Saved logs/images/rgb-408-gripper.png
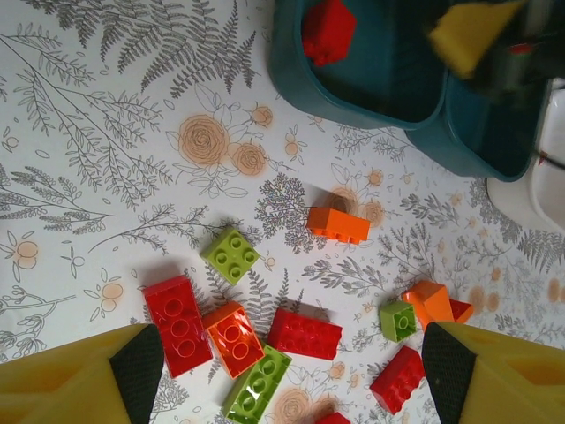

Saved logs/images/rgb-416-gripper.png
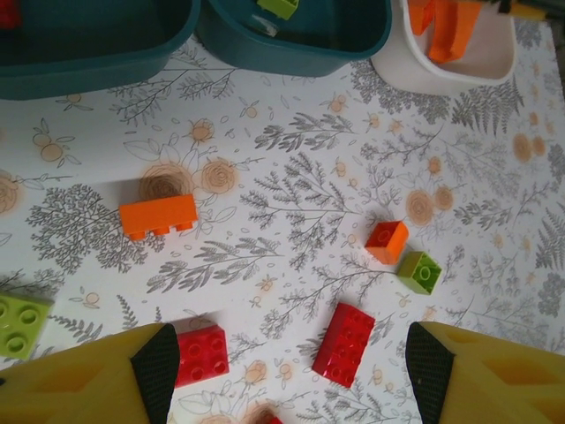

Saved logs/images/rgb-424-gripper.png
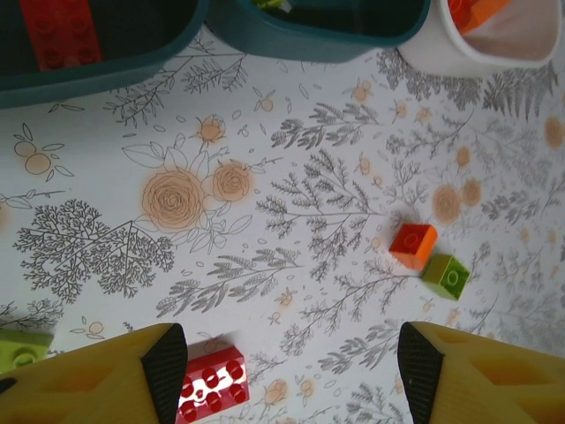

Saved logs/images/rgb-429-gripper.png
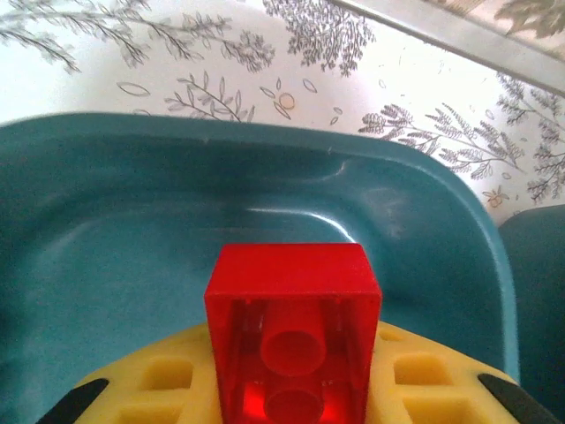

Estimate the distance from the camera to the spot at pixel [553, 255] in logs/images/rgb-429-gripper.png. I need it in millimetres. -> 147 millimetres
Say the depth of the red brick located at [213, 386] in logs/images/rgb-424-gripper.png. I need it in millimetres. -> 217 millimetres
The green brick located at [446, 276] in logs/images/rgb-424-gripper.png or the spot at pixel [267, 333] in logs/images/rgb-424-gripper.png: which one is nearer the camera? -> The spot at pixel [267, 333] in logs/images/rgb-424-gripper.png
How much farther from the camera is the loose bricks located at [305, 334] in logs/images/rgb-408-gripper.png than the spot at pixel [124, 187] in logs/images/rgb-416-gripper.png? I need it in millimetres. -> 50 millimetres
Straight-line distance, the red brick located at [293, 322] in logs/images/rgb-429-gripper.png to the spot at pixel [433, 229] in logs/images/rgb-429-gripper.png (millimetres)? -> 79 millimetres
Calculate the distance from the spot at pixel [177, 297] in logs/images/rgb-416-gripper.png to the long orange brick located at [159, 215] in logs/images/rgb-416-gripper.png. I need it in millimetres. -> 68 millimetres
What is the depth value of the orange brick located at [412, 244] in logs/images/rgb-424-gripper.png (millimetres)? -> 291 millimetres
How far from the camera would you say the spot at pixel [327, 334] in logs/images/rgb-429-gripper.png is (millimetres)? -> 65 millimetres
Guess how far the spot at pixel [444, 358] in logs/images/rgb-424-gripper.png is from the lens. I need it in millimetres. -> 69 millimetres
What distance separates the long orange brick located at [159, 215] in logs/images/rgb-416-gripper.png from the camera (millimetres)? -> 226 millimetres
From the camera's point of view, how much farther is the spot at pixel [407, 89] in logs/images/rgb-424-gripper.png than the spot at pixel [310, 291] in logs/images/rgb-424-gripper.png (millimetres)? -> 48 millimetres
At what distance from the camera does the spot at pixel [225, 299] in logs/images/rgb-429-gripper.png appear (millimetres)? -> 61 millimetres
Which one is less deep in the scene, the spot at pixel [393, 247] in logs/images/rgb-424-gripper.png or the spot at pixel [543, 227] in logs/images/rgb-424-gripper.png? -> The spot at pixel [393, 247] in logs/images/rgb-424-gripper.png
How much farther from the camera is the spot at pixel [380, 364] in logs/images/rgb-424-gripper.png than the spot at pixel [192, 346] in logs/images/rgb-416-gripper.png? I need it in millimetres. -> 68 millimetres
